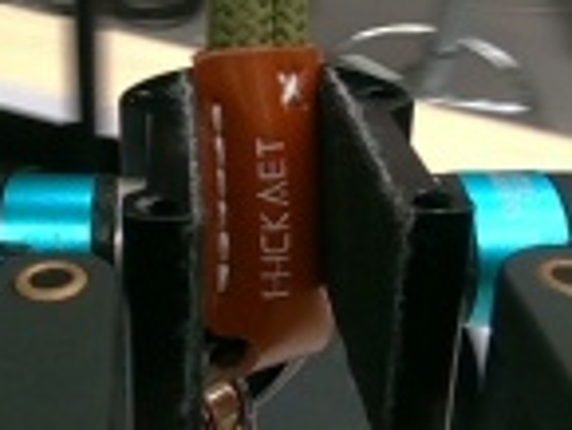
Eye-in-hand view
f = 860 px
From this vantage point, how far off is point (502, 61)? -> Maybe 1662 mm.
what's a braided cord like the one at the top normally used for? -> tying, hanging or carrying things
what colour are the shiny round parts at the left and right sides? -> they're a bright turquoise blue.
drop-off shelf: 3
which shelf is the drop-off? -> the drop-off is shelf 3.
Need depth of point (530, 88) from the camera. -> It's about 1641 mm away.
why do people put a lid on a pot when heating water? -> it keeps the heat in so the water boils faster.
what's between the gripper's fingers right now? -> it's got an orange-brown leather-looking piece with pale lettering on it.
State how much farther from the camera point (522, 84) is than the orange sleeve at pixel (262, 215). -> 1548 mm behind.
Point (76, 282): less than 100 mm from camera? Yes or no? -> Yes.
